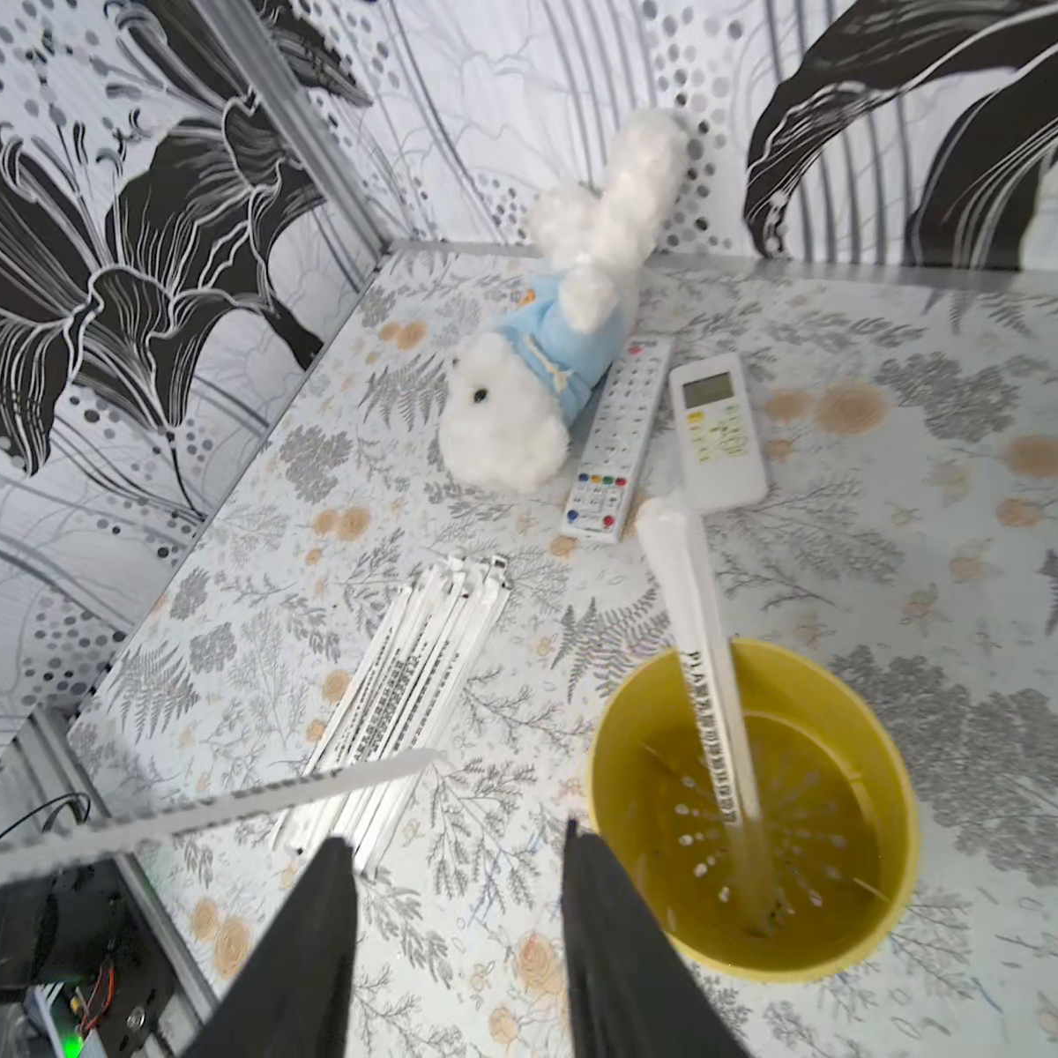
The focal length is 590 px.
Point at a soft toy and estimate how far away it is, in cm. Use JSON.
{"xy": [530, 368], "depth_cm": 47.0}
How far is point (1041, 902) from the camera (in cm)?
28.3
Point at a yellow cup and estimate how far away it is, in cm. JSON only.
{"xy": [835, 787], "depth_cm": 31.0}
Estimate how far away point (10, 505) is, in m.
0.649
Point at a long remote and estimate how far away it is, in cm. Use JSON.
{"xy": [600, 497], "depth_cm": 47.1}
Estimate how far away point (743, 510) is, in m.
0.433
